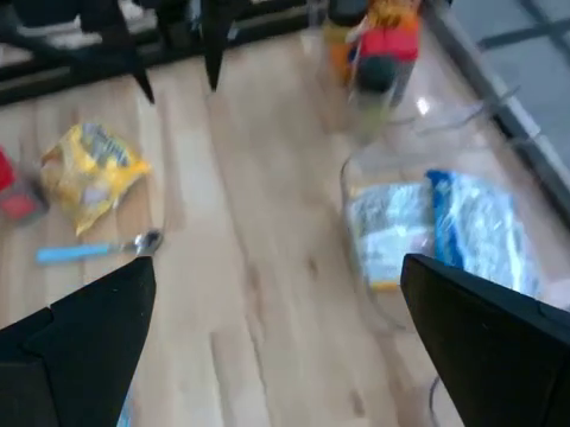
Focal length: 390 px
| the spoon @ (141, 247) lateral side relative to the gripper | Left |
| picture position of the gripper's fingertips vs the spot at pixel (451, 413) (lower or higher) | Higher |
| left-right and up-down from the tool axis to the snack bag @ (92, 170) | 0.20 meters to the left, 0.06 meters down |
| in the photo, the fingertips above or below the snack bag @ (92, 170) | Below |
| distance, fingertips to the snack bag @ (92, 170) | 0.42 meters |
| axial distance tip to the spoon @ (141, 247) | 0.32 meters |
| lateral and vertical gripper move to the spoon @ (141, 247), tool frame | 0.14 meters to the left, 0.14 meters down |
